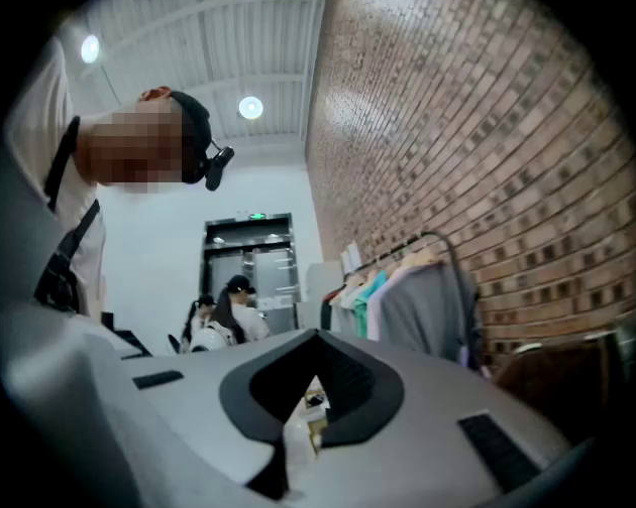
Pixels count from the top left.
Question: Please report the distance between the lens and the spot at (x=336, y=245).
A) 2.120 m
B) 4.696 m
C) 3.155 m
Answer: A

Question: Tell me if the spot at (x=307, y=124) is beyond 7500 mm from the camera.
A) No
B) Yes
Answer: A

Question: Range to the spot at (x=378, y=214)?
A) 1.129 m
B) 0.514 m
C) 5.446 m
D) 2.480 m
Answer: A

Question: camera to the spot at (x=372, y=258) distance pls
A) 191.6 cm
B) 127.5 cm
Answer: B

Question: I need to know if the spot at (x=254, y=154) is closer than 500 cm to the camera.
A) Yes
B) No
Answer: A

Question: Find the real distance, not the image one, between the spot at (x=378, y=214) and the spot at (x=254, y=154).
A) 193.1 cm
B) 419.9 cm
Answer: B

